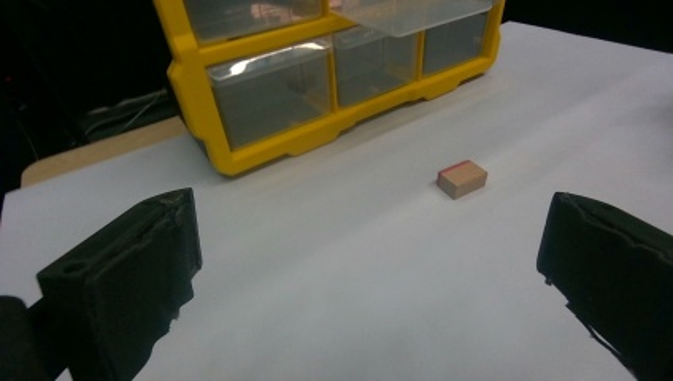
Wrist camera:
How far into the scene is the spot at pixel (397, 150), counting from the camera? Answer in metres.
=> ~0.355 m
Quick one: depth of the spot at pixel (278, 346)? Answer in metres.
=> ~0.209 m
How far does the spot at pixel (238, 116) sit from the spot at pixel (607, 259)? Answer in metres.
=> ~0.288 m
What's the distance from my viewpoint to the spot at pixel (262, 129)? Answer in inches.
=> ~12.9 in
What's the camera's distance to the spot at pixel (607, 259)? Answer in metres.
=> ~0.069 m
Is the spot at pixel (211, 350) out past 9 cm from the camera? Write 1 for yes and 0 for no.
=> 1
